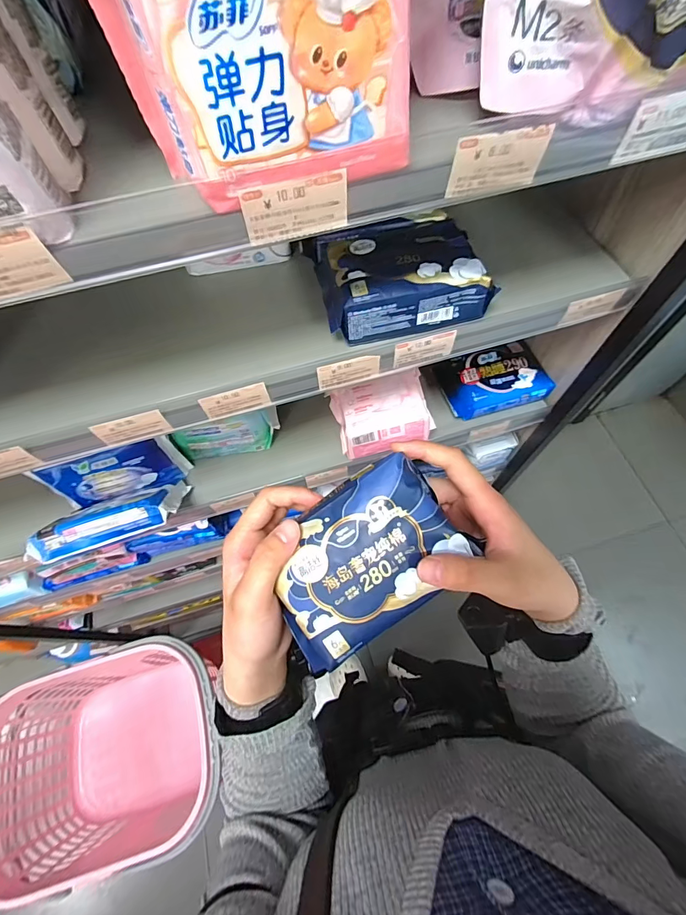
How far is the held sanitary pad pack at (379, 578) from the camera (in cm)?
27.7
